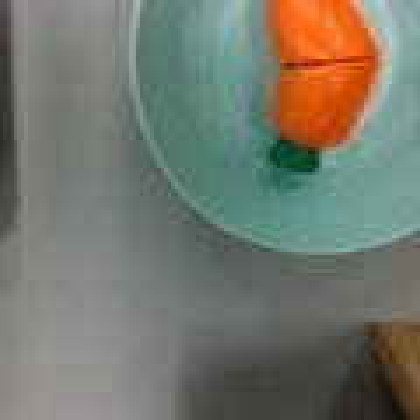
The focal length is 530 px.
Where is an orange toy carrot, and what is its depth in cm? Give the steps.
Pixel: (299, 29)
Edge pixels: (272, 33), (362, 27)
Apparent size = √((362 - 272)² + (33 - 27)²) = 90 px
Physical size ≈ 3.1 cm
Distance from the camera = focal length · physical size / apparent size = 530 · 3.1 / 90 = 18.3 cm
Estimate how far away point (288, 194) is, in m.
0.21
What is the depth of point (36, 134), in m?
0.22
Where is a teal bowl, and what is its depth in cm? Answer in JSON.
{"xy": [204, 71], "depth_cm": 20.5}
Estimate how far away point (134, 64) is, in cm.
16.4
